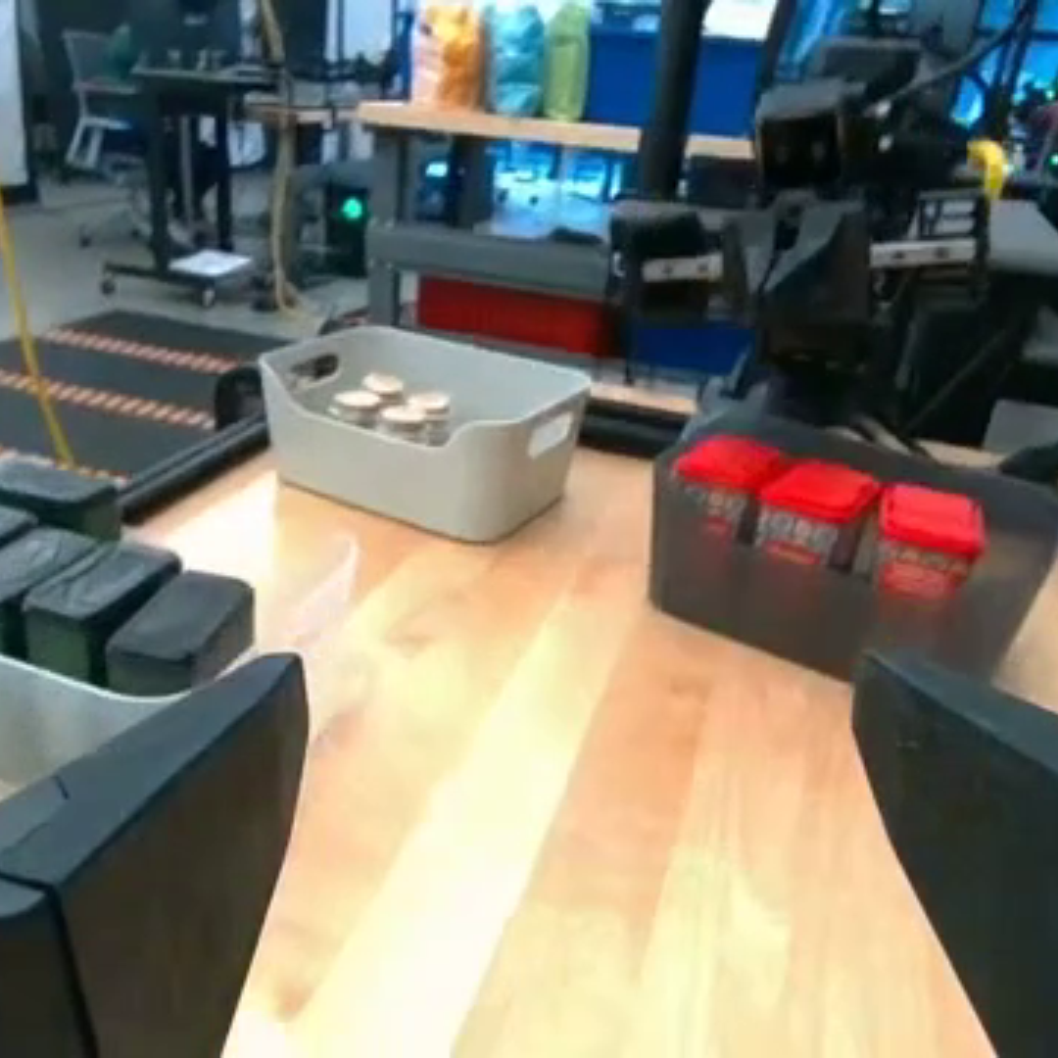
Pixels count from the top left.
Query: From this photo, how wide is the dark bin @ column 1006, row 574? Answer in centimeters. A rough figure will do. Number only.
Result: 18
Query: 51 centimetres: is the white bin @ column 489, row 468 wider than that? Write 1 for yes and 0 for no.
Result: 0
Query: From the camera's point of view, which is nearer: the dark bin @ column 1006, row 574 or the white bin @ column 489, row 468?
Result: dark bin
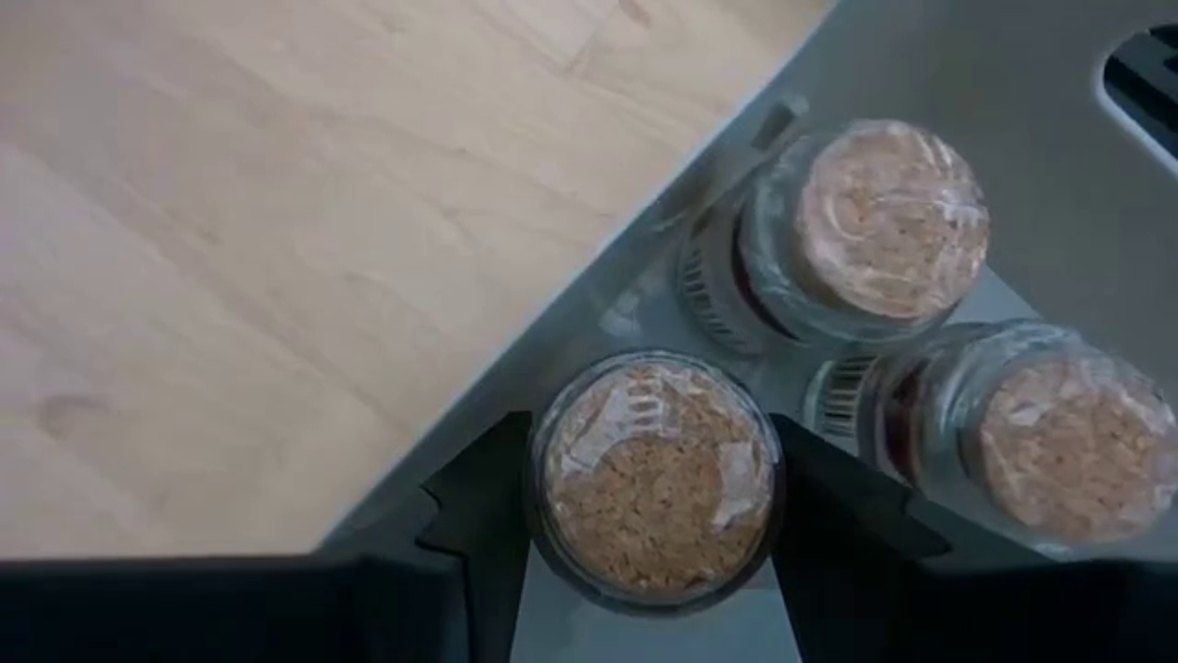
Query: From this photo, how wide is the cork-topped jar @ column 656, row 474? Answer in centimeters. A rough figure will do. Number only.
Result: 3
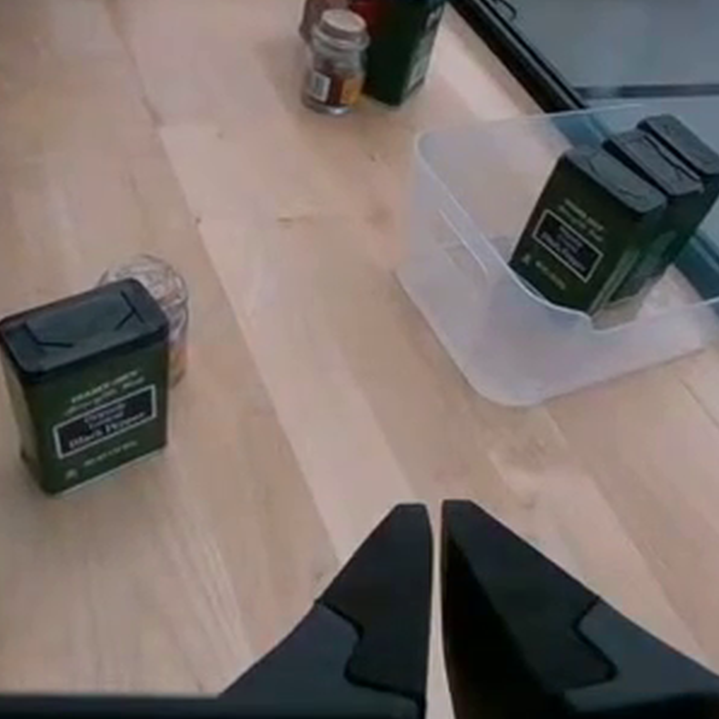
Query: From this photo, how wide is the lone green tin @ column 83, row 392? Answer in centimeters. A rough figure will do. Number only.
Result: 6
